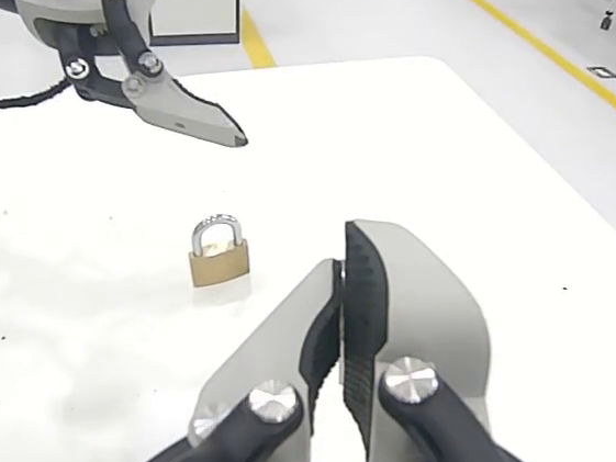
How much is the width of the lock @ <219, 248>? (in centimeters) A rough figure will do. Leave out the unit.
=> 4
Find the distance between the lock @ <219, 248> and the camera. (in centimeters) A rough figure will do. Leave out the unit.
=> 39
